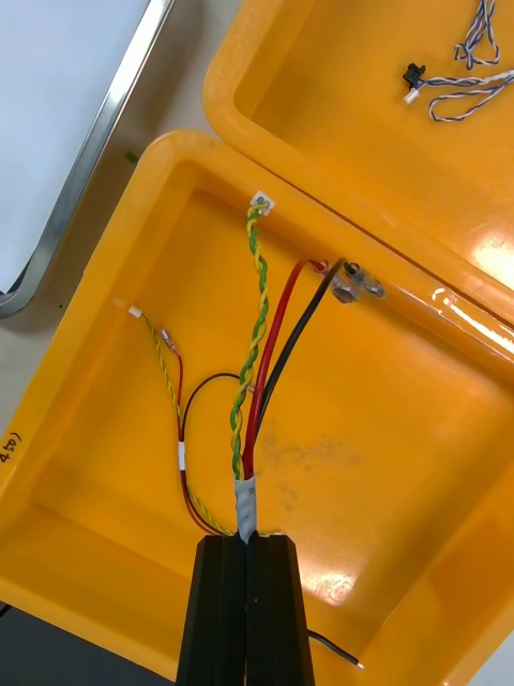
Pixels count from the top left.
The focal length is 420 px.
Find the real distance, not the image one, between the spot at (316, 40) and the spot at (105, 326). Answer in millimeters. About 217 mm.
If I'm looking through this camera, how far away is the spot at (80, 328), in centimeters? About 22.9 cm.
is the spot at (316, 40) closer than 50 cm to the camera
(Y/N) Y.
